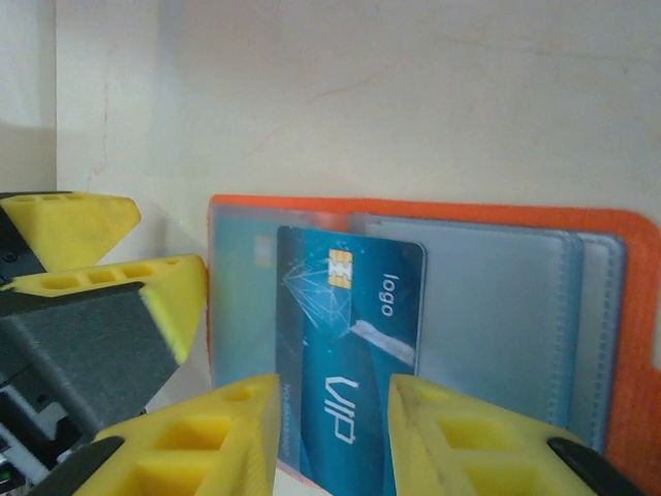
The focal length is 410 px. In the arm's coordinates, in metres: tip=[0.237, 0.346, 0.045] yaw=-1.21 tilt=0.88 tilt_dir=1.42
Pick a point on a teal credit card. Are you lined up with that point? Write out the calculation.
Teal credit card: at (349, 299)
Going straight down, the gripper lands at: (408, 363)
Error right in the image ≈ -0.022 m
Error up in the image ≈ 0.015 m
Image right, in the arm's axes = (cos(yaw), sin(yaw)) = (cos(-1.21), sin(-1.21)) = (0.353, -0.936)
Image up, in the arm's axes = (-sin(yaw), cos(yaw)) = (0.936, 0.353)
Move = error right * image right + error up * image up = -0.022 * (0.353, -0.936) + 0.015 * (0.936, 0.353) = (0.006, 0.026) m
New position = tip + move = (0.237, 0.346) + (0.006, 0.026) = (0.243, 0.372) m
Distance to move = sqrt(0.006^2 + 0.026^2) = 0.027 m
Lined up (within 0.02 m)? 0.027 >= 0.02, so no
